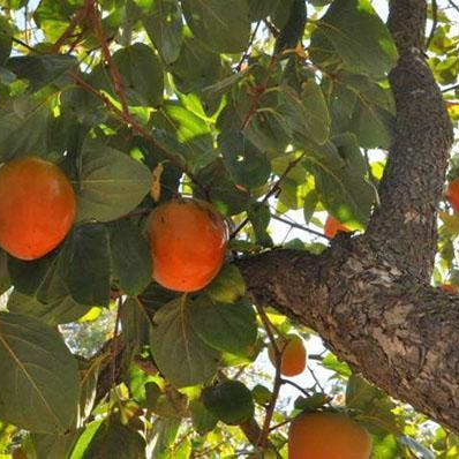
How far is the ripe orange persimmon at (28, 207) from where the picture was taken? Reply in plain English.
Maybe 79 centimeters.
